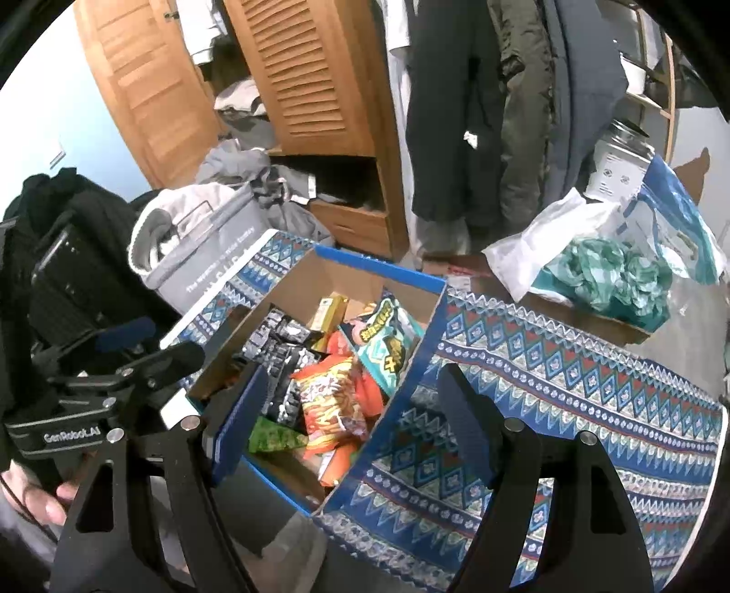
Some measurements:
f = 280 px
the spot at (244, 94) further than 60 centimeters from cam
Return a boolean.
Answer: true
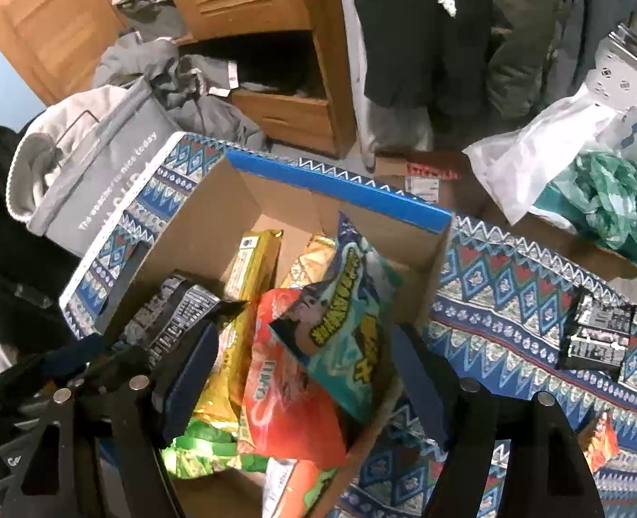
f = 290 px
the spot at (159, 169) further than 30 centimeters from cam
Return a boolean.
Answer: true
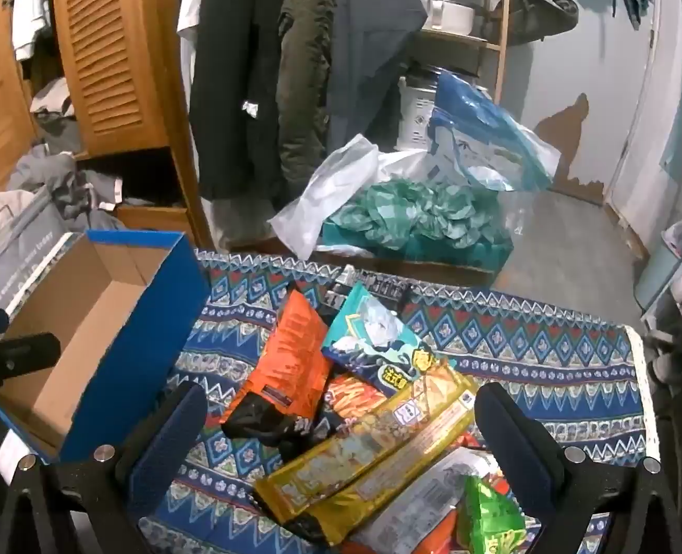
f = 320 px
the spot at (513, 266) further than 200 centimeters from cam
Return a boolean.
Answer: false
